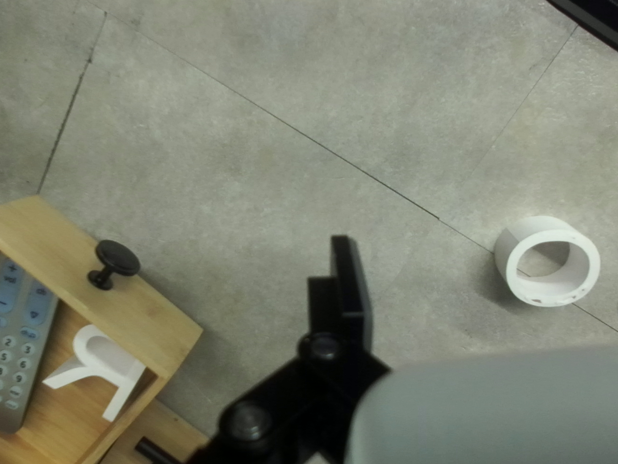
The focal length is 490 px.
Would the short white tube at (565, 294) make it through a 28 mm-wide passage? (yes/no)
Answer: No.
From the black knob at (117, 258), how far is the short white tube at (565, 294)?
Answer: 340 mm.
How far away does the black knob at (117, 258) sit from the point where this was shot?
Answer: 326 mm.
